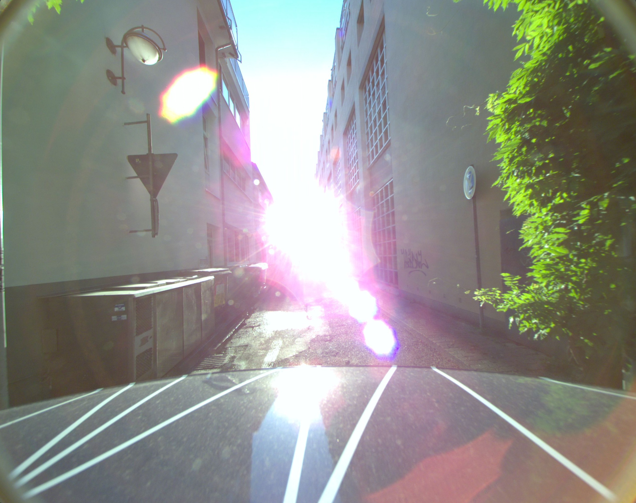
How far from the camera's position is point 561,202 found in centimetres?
164

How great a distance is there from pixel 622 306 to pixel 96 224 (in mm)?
5532

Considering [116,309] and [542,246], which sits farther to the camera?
[116,309]

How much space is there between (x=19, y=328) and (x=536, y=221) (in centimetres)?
500

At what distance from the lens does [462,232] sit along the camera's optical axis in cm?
463

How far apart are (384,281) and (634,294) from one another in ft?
28.7

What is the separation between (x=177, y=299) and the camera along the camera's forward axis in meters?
3.44

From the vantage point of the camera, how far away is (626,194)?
1397mm

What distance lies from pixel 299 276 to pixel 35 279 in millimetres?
18089

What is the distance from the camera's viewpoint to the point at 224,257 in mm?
7981

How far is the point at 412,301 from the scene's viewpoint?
273 inches

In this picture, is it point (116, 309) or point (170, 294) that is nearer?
point (116, 309)

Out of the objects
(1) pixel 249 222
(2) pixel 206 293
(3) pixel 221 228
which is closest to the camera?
(2) pixel 206 293

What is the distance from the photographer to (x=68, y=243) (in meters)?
2.81

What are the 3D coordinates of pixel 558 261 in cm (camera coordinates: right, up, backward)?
(178, -5, -166)

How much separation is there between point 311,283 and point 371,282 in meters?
4.95

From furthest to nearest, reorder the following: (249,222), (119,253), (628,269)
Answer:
(249,222) → (119,253) → (628,269)

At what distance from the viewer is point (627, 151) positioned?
138cm

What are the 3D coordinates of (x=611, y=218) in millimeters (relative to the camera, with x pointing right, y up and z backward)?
(1867, 224, -1426)

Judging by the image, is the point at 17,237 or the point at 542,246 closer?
the point at 542,246

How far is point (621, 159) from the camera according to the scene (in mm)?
1436

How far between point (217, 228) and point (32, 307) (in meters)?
5.40

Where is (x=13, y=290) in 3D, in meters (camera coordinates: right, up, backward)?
(-2.97, -0.36, -2.17)
